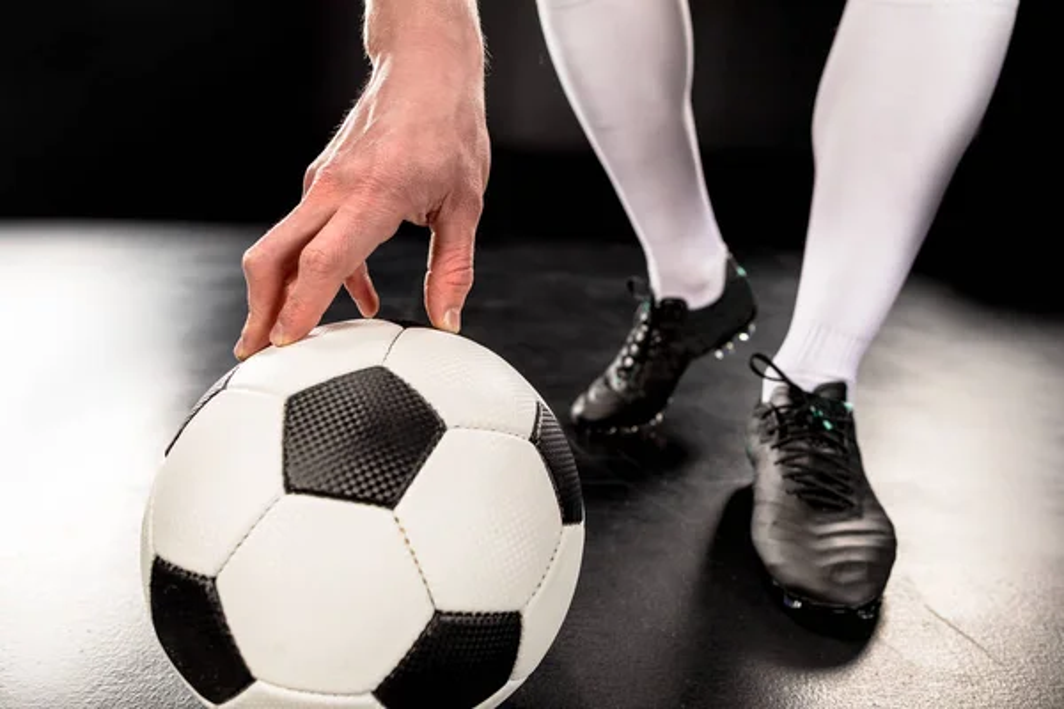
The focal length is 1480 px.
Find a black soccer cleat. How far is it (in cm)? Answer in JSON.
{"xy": [814, 504], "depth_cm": 100.5}
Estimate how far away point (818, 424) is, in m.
1.042
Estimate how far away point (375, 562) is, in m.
0.705
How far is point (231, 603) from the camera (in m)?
0.714
